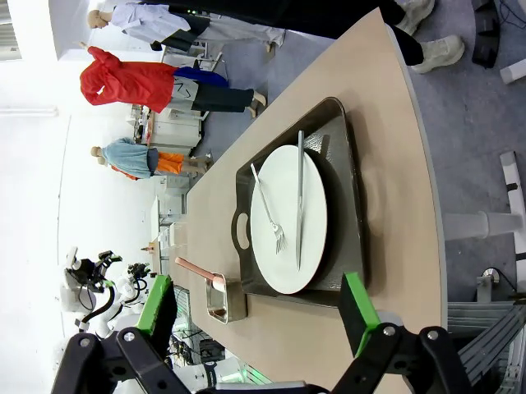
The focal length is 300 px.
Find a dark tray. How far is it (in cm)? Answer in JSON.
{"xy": [329, 143], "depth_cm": 44.0}
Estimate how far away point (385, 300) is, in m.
0.332
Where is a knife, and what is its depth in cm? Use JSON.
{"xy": [300, 135], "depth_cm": 46.1}
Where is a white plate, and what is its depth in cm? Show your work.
Location: (278, 172)
Edge pixels: (288, 145), (288, 293)
Span in the image = 293 - 145 = 148 px
Real span ~ 25.5 cm
Depth = focal length * real span / span in the image = 300 * 25.5 / 148 = 51.7 cm
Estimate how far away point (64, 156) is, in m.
4.213
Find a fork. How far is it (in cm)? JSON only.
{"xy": [278, 231], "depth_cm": 54.5}
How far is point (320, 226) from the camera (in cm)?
42.6
